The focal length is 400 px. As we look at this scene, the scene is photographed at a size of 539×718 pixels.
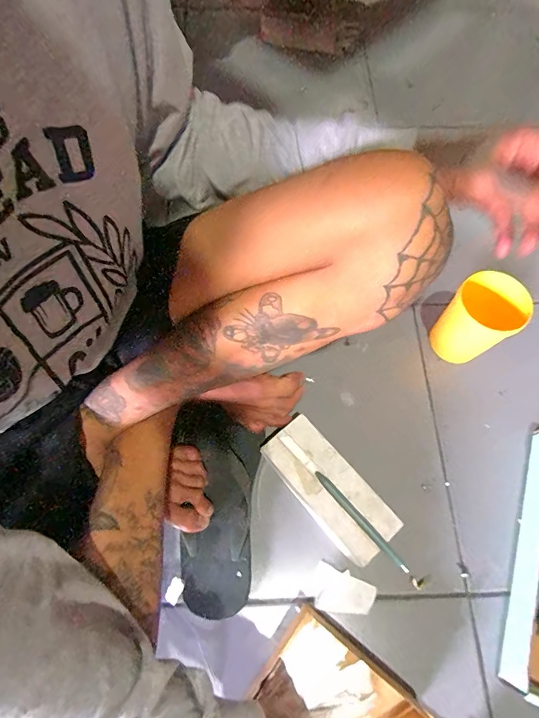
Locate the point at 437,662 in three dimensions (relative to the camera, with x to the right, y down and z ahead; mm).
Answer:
(194, 350, 459)

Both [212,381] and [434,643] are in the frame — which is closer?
[212,381]

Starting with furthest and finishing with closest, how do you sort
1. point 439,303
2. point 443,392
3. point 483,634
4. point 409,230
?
point 439,303, point 443,392, point 483,634, point 409,230

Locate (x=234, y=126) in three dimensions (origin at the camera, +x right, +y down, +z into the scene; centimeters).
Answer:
(-3.3, -22.2, 38.0)

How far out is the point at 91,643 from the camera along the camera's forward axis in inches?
11.07

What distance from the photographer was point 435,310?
65.4 cm

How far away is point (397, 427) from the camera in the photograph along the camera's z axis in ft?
1.80

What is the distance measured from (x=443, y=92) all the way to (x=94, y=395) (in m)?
1.25

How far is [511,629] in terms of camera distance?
44.6 cm

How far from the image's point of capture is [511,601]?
18.02 inches

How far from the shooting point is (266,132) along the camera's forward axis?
1.215ft

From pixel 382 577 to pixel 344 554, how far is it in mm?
51

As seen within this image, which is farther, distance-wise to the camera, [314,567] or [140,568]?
[314,567]

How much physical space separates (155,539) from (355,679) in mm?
275

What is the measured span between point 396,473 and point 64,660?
0.41 meters

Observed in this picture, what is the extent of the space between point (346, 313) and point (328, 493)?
0.847 feet

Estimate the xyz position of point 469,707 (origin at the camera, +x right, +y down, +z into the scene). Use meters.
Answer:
(0.218, 0.379, 0.432)

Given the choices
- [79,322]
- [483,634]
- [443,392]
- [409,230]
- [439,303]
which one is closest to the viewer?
[409,230]

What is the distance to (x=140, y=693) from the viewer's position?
27.8 cm

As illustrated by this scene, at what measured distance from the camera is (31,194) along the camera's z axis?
273 mm

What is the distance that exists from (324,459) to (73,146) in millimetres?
409

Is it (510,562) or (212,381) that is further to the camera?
(510,562)

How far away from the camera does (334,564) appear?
49.0cm
